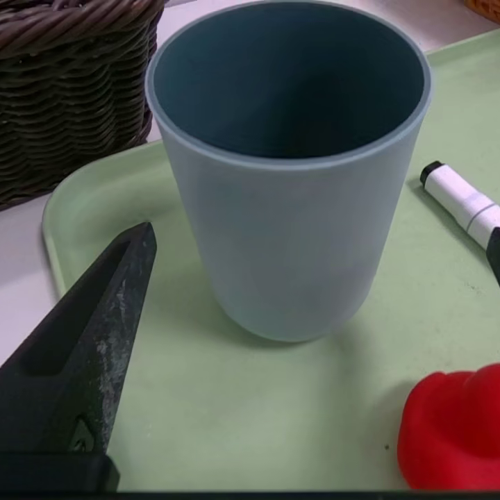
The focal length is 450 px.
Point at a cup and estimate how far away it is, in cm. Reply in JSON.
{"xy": [290, 80], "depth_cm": 14.9}
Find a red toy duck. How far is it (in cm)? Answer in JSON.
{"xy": [478, 415], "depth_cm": 12.9}
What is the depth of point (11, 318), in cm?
19.6
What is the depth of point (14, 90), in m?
0.17
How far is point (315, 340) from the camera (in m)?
0.18
